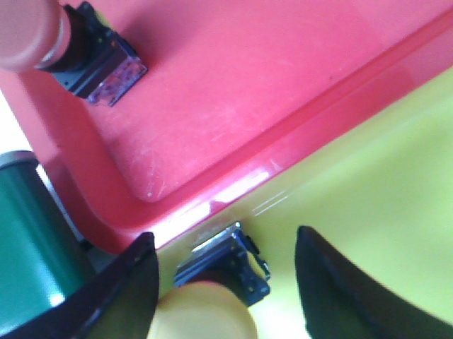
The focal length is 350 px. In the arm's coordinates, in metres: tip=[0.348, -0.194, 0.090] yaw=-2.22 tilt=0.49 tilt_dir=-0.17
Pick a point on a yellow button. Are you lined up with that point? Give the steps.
Yellow button: at (213, 304)
Spot straight below the gripper: (264, 228)
Gap right in the image ≈ -0.005 m
Gap up in the image ≈ -0.012 m
Image right, in the arm's axes = (cos(yaw), sin(yaw)) = (cos(-2.22), sin(-2.22)) = (-0.605, -0.797)
Image up, in the arm's axes = (-sin(yaw), cos(yaw)) = (0.797, -0.605)
Move = gap right × image right + gap up × image up = -0.005 × (-0.605, -0.797) + (-0.012) × (0.797, -0.605) = (-0.007, 0.011) m
Target = tip + move = (0.348, -0.194) + (-0.007, 0.011) = (0.341, -0.183) m
Distance to move = √((-0.007)² + 0.011²) = 0.013 m
Lined up (within 0.02 m)? 0.013 < 0.02, so yes
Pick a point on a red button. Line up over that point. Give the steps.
Red button: at (67, 42)
Spot straight below the gripper: (264, 228)
Gap right in the image ≈ -0.068 m
Gap up in the image ≈ 0.084 m
Image right, in the arm's axes = (cos(yaw), sin(yaw)) = (cos(-2.22), sin(-2.22)) = (-0.605, -0.797)
Image up, in the arm's axes = (-sin(yaw), cos(yaw)) = (0.797, -0.605)
Move = gap right × image right + gap up × image up = -0.068 × (-0.605, -0.797) + 0.084 × (0.797, -0.605) = (0.108, 0.003) m
Target = tip + move = (0.348, -0.194) + (0.108, 0.003) = (0.456, -0.191) m
Distance to move = √(0.108² + 0.003²) = 0.108 m
Lined up before the move (within 0.02 m)? 0.108 ≥ 0.02, so no
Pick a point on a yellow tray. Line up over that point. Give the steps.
Yellow tray: at (368, 183)
Spot straight below the gripper: (264, 228)
Gap right in the image ≈ 0.053 m
Gap up in the image ≈ 0.024 m
Image right, in the arm's axes = (cos(yaw), sin(yaw)) = (cos(-2.22), sin(-2.22)) = (-0.605, -0.797)
Image up, in the arm's axes = (-sin(yaw), cos(yaw)) = (0.797, -0.605)
Move = gap right × image right + gap up × image up = 0.053 × (-0.605, -0.797) + 0.024 × (0.797, -0.605) = (-0.013, -0.057) m
Target = tip + move = (0.348, -0.194) + (-0.013, -0.057) = (0.335, -0.251) m
Distance to move = √((-0.013)² + (-0.057)²) = 0.058 m
Lined up before the move (within 0.02 m)? 0.058 ≥ 0.02, so no
